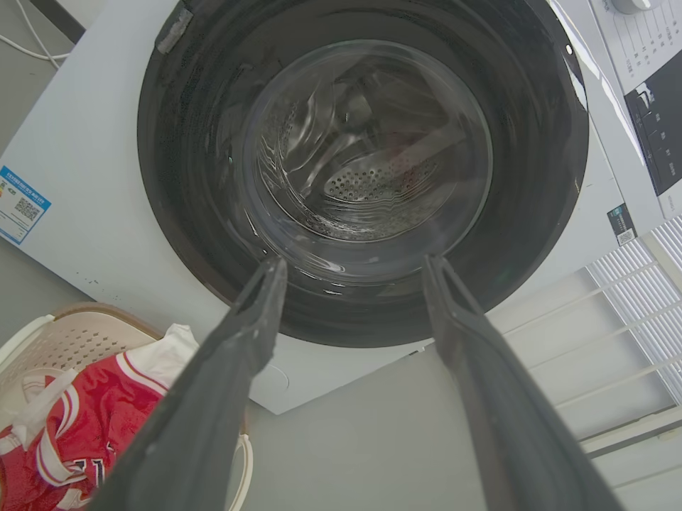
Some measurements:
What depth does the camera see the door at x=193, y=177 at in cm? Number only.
41.8
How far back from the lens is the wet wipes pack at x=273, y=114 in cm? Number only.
wet wipes pack not visible
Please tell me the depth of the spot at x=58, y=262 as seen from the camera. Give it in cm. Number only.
53.3
